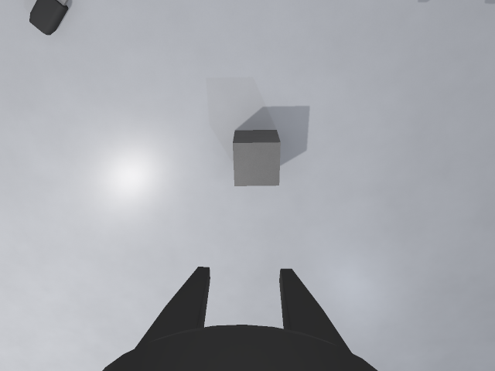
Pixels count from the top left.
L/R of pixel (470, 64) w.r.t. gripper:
right
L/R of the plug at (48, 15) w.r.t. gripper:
left
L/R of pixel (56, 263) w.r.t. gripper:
left
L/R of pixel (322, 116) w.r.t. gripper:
right
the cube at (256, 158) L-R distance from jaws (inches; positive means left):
-0.3
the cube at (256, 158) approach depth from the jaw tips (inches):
5.1
